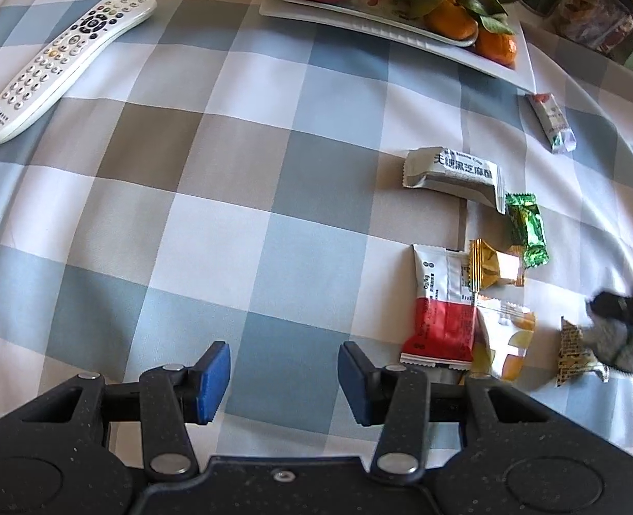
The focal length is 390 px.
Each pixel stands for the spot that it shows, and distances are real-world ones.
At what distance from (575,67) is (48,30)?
21.21 inches

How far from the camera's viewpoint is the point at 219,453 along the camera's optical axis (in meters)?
0.198

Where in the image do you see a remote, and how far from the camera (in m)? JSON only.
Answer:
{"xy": [68, 63], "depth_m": 0.220}

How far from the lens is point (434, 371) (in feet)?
0.741

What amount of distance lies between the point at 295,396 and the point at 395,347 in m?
0.068

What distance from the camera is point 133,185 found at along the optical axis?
0.755ft

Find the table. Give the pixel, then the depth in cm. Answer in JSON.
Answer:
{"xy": [179, 213], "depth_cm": 23.1}

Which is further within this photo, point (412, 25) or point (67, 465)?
point (412, 25)

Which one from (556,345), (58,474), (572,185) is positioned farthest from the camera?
(572,185)

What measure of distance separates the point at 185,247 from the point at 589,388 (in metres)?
0.326

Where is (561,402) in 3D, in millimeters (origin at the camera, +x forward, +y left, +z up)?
(237, -191, -109)

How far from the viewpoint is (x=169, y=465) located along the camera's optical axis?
0.057 metres

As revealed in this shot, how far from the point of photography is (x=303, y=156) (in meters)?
0.251

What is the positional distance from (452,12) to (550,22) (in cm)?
18.6

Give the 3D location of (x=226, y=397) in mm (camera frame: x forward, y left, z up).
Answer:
(210, 52, -82)

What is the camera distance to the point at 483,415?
2.97 inches

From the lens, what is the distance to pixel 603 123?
291 mm

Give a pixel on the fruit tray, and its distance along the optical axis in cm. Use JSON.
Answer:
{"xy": [391, 18], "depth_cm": 26.7}

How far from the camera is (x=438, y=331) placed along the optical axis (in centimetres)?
22.2

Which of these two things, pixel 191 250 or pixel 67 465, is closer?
pixel 67 465
